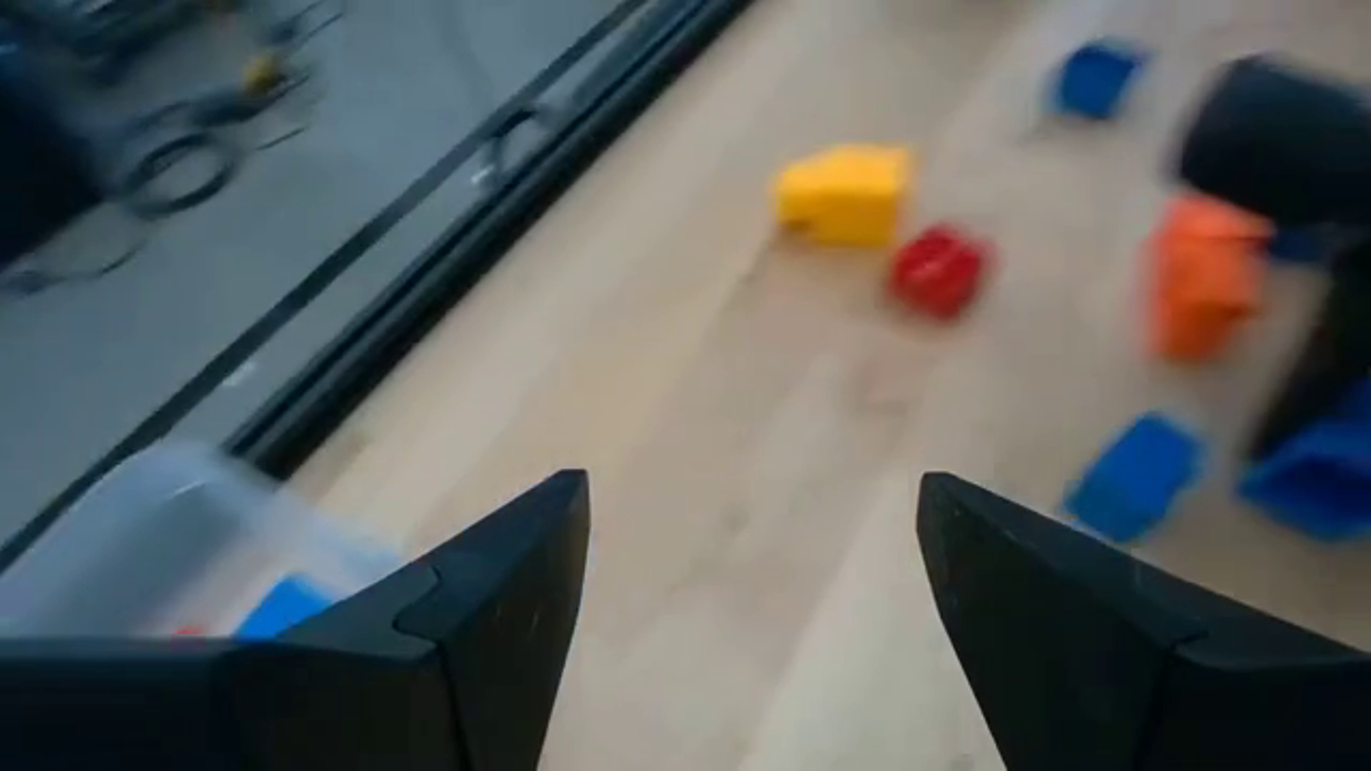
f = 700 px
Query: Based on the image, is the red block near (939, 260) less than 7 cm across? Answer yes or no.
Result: yes
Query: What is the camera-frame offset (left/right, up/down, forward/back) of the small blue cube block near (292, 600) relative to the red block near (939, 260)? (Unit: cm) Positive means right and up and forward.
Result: [-22.5, -11.9, -8.0]
